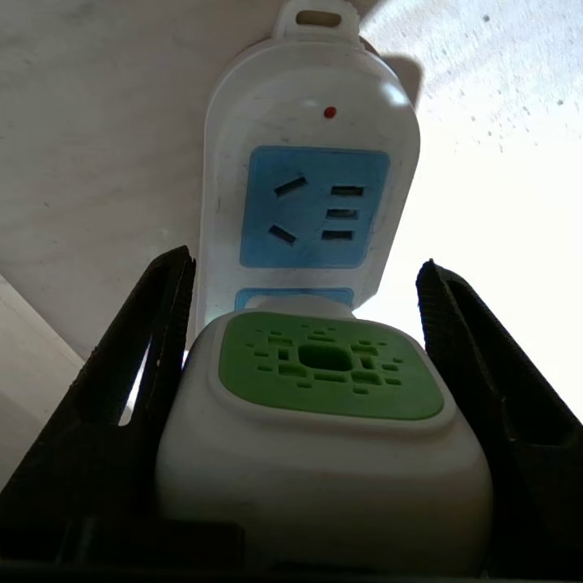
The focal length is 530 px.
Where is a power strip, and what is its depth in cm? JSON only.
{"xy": [312, 124], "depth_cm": 13.6}
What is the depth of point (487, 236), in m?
0.194
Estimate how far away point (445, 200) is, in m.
0.182
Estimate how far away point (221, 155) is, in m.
0.140
